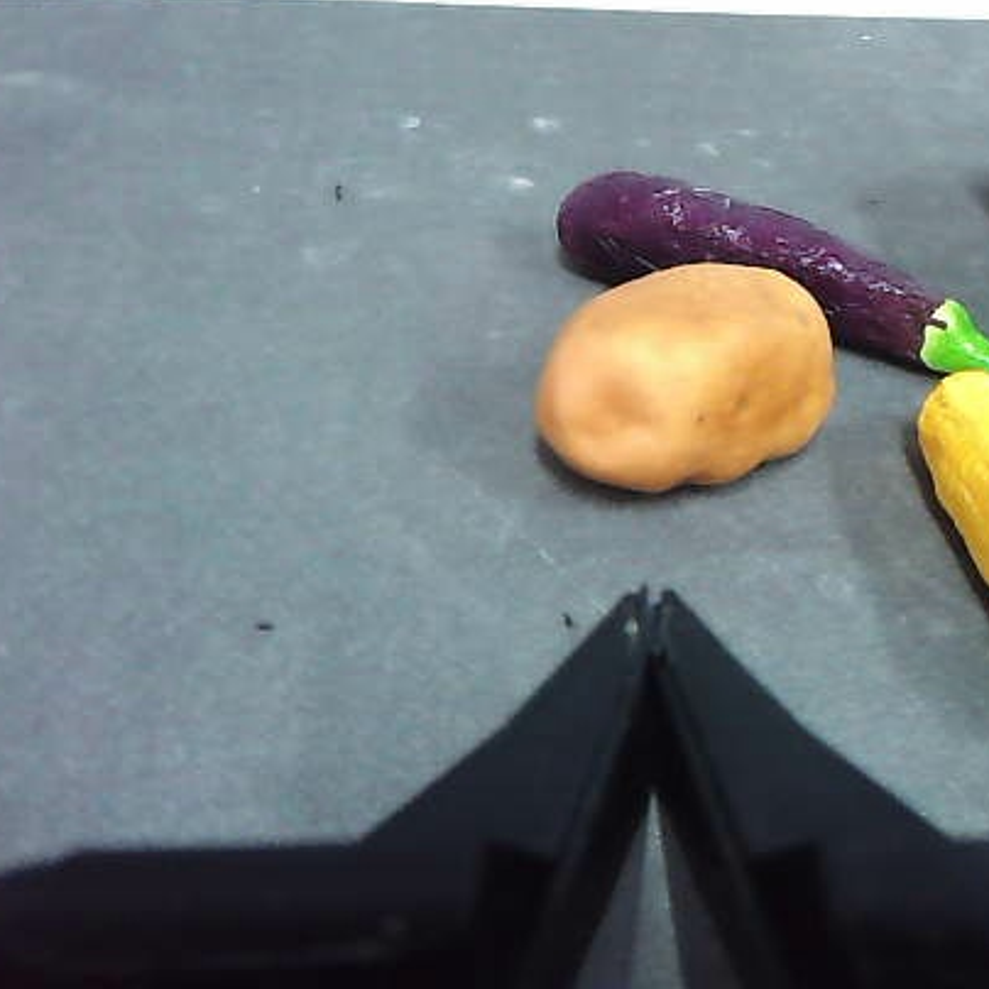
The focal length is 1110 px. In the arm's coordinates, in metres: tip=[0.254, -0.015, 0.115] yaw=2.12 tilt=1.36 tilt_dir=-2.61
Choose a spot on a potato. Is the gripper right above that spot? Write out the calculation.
Potato: at (686, 373)
Where the gripper would land: below the image
Error right in the image ~ 0.014 m
Error up in the image ~ 0.145 m
Image right, in the arm's axes = (cos(yaw), sin(yaw)) = (cos(2.12), sin(2.12)) = (-0.522, 0.853)
Image up, in the arm's axes = (-sin(yaw), cos(yaw)) = (-0.853, -0.522)
Move = error right * image right + error up * image up = 0.014 * (-0.522, 0.853) + 0.145 * (-0.853, -0.522) = (-0.131, -0.064) m
New position = tip + move = (0.254, -0.015) + (-0.131, -0.064) = (0.123, -0.079) m
Length of the move = sqrt((-0.131)**2 + (-0.064)**2) = 0.146 m
Lined up (within 0.02 m)? 0.146 >= 0.02, so no
